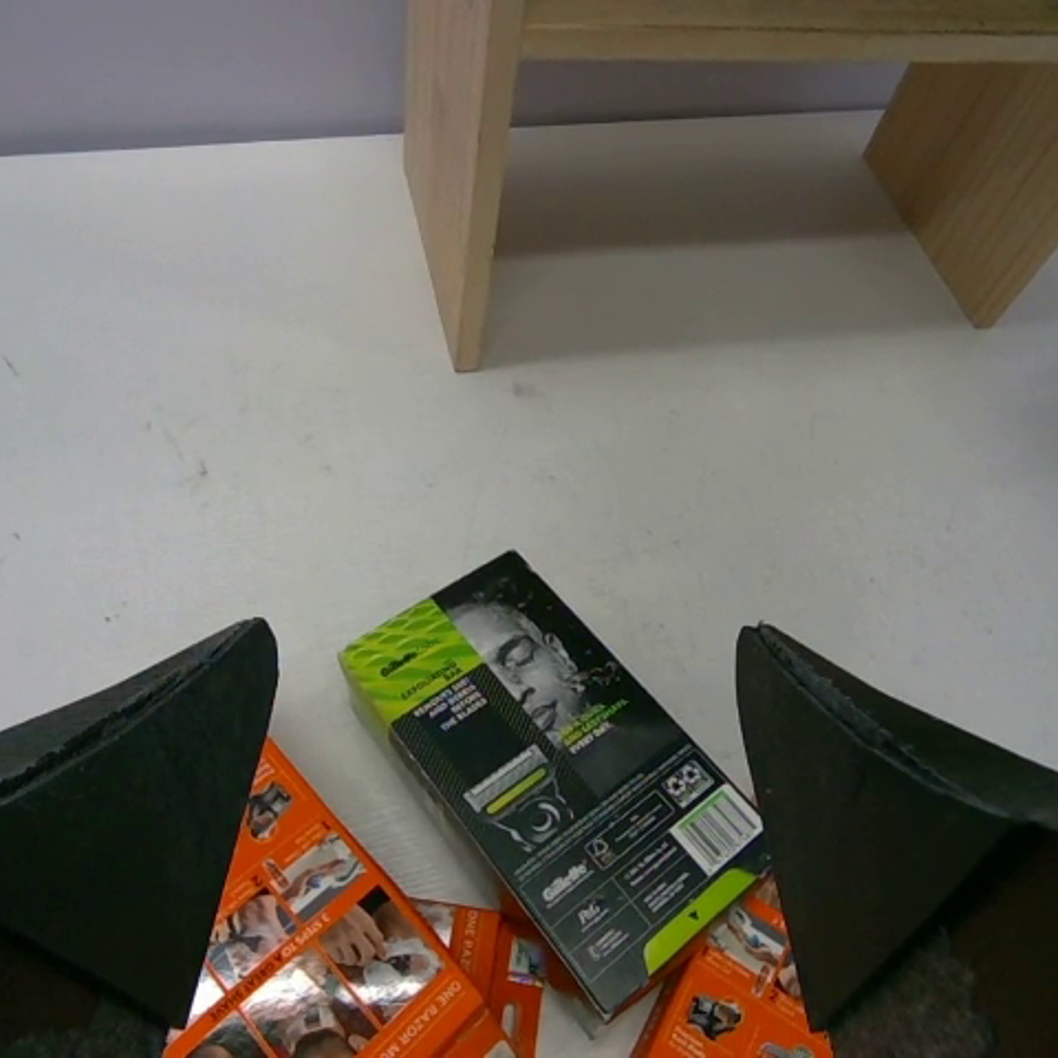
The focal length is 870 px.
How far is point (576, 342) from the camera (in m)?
0.562
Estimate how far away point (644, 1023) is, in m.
0.358
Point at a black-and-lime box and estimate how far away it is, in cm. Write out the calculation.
Location: (602, 816)
Opposite edges: (429, 599), (694, 935)
Apparent size = sqrt((694 - 429)**2 + (935 - 599)**2) = 428 px
Actual size ~ 17.5 cm
Depth = focal length * actual size / apparent size = 870 * 17.5 / 428 = 35.6 cm
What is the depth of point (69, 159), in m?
0.581
